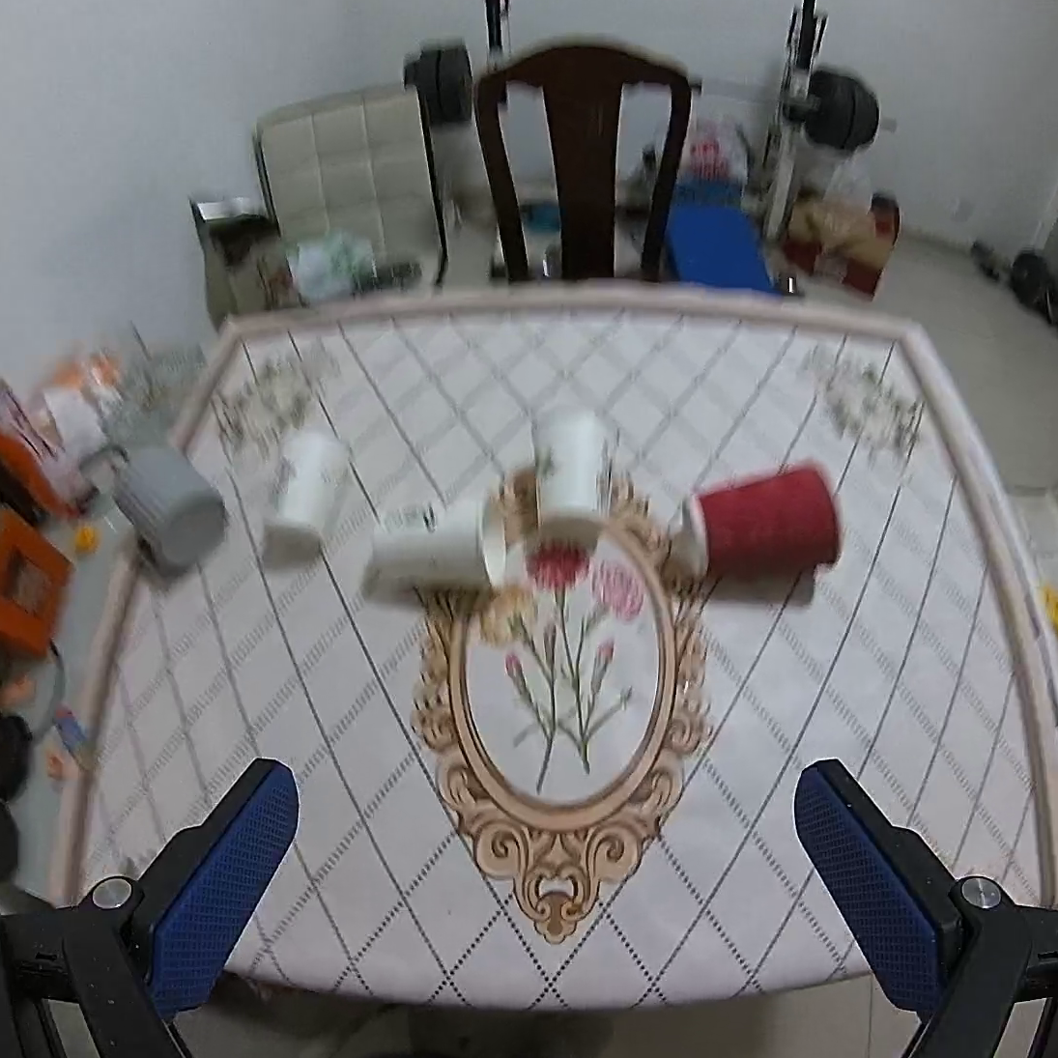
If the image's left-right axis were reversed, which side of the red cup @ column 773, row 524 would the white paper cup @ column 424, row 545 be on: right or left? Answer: right
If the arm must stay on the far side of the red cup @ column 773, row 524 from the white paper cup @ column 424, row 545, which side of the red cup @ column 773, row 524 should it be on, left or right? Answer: right
